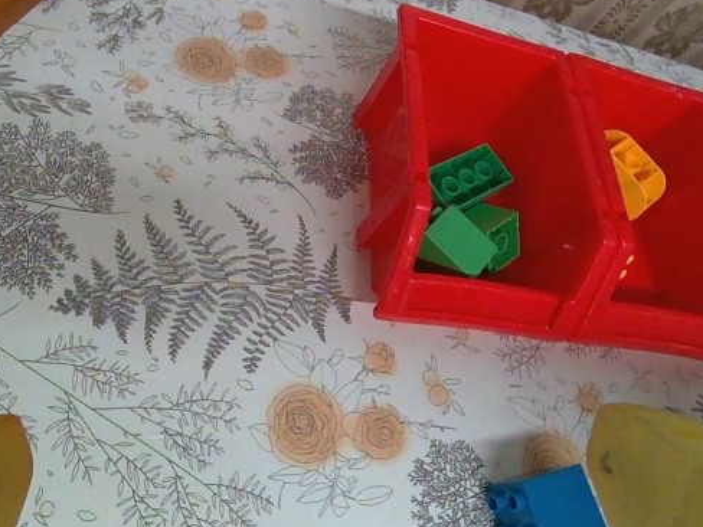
Vertical direction of the blue brick at pixel (x=545, y=506) from the red containers at pixel (x=466, y=305) in the frame: down
Direction to move the gripper sideways, away from the red containers at pixel (x=466, y=305): left.
Compared with the blue brick at pixel (x=545, y=506), the jaws are further to the left in the image.
